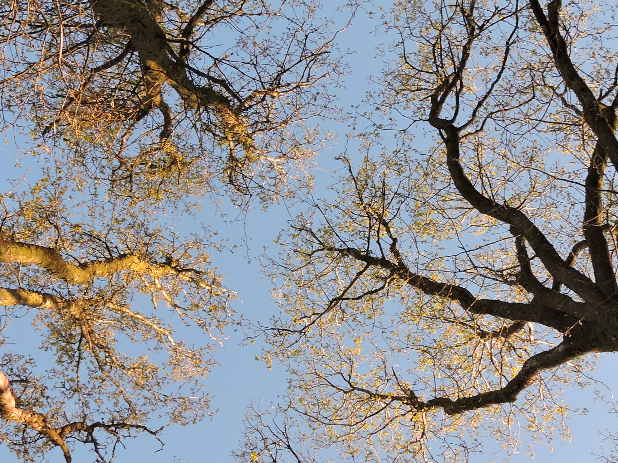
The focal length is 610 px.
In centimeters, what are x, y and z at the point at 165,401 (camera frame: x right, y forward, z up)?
(-234, 965, -274)

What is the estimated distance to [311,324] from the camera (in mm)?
8738

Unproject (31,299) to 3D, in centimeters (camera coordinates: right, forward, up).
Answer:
(-377, 800, -92)

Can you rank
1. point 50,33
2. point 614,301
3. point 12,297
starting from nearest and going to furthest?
point 50,33 < point 614,301 < point 12,297

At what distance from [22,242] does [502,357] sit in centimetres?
655

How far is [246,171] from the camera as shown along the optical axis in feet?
28.3

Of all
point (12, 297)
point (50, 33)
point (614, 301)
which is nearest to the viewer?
point (50, 33)

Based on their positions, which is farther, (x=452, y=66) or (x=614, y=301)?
(x=452, y=66)

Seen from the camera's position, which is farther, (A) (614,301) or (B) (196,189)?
(B) (196,189)

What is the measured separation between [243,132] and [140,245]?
107 inches

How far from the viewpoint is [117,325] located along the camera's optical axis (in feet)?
31.2

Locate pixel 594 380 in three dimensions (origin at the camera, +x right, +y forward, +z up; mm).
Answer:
(3775, 8345, -1984)

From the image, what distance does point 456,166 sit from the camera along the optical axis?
7.65 meters

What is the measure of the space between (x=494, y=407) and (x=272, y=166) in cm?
448

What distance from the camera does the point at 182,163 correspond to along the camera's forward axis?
8881 mm

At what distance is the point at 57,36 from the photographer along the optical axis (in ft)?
12.9

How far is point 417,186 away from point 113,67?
4.36 meters

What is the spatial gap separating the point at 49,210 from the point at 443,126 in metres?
5.63

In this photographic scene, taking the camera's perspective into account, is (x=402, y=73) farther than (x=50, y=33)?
Yes

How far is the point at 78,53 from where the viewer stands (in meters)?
6.55

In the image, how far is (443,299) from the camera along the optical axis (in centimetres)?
788

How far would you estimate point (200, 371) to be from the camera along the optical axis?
9.81 meters

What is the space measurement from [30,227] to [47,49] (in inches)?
206
